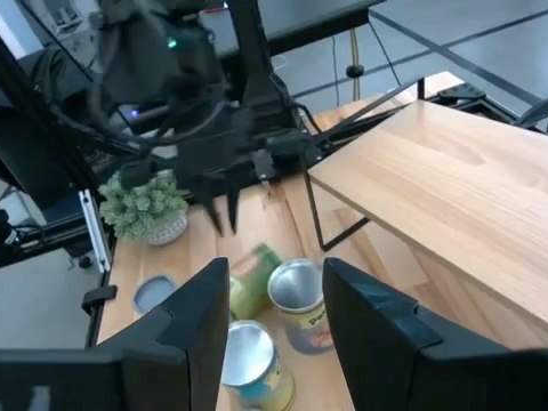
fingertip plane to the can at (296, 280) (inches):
10.2
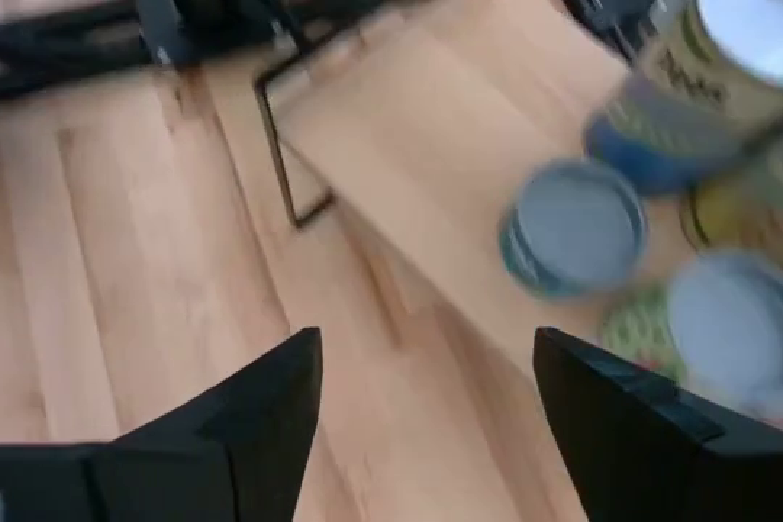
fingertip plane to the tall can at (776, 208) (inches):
4.3
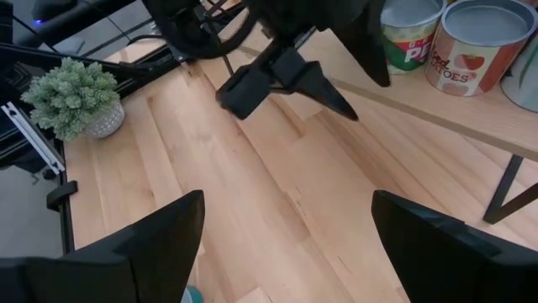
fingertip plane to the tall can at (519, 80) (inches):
5.4
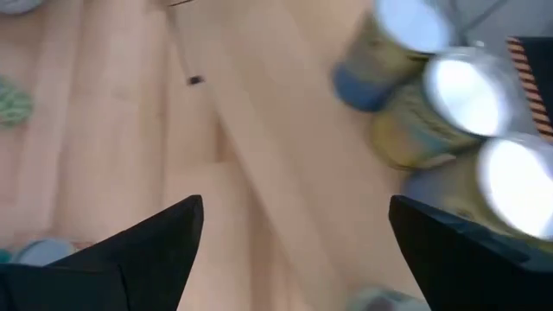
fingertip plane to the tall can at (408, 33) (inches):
4.9
